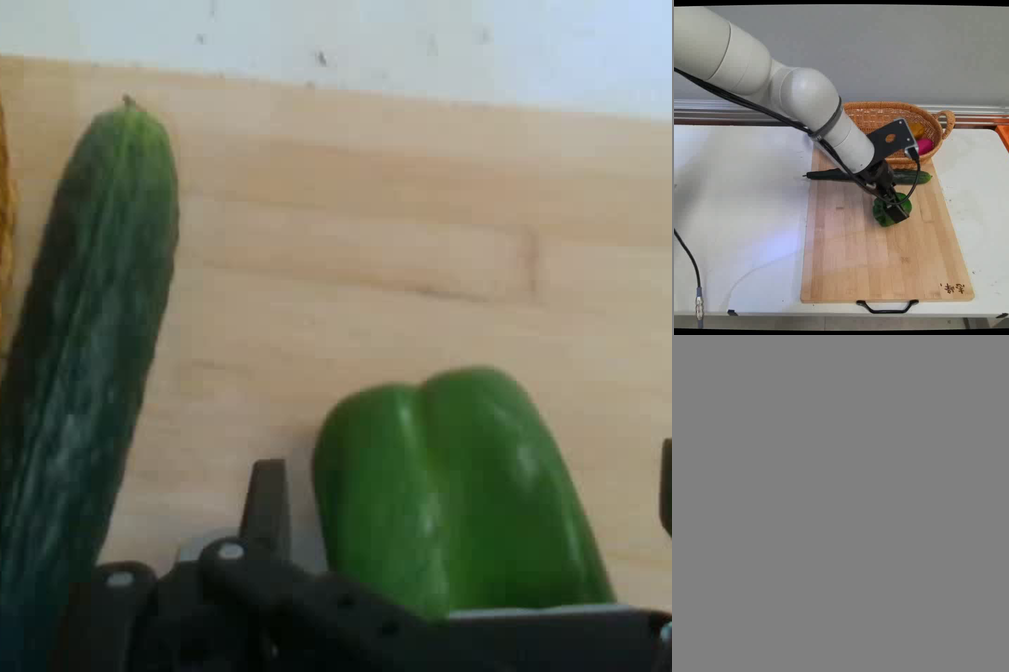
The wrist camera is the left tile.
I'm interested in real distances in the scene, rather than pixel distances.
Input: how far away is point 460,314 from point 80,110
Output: 0.147 m
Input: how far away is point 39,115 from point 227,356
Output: 0.109 m
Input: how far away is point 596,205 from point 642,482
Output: 0.092 m
